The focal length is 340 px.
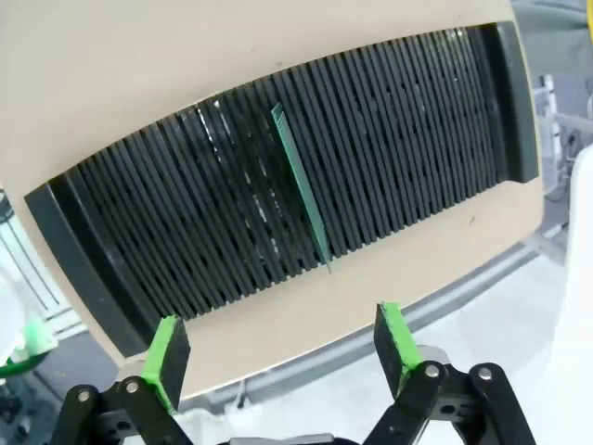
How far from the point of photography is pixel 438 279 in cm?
38.4

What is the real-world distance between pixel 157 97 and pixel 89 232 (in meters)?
0.127

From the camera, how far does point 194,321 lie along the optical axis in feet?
1.073

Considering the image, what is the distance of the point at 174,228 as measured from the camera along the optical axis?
270mm

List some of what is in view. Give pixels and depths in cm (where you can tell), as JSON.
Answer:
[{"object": "BCB", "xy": [302, 184]}, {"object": "rack", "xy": [391, 129], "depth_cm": 28.7}]

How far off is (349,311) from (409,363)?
275 millimetres

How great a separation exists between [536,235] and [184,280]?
2.530ft

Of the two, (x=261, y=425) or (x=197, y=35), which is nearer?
(x=197, y=35)

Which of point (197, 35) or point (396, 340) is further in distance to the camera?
point (197, 35)

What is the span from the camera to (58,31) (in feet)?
0.688

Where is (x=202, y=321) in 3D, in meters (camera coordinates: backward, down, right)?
(-0.330, 0.102, -0.097)

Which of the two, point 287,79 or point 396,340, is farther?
point 287,79

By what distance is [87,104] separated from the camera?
24.0 cm

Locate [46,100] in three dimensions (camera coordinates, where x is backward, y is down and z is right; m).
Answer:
(-0.228, -0.110, -0.222)

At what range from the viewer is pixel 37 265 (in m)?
0.397

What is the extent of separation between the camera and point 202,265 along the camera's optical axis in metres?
0.286

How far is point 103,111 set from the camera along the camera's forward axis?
0.246 meters

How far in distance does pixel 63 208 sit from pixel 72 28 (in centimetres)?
16.0
